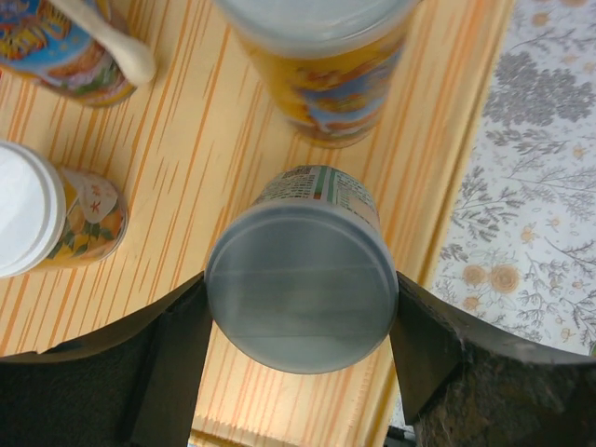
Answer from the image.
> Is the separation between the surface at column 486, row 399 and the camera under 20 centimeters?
Yep
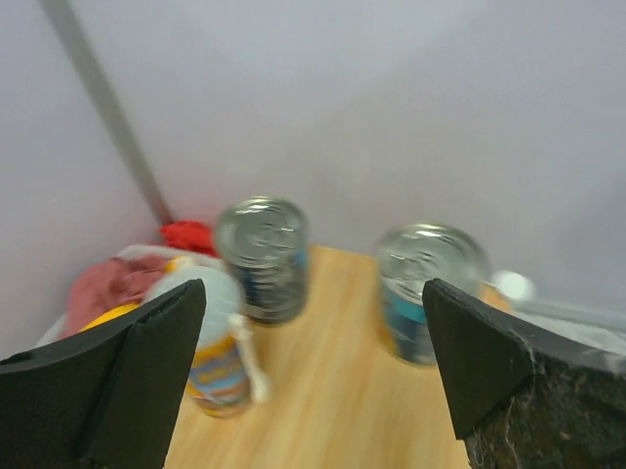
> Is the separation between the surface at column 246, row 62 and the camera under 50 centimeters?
Nope
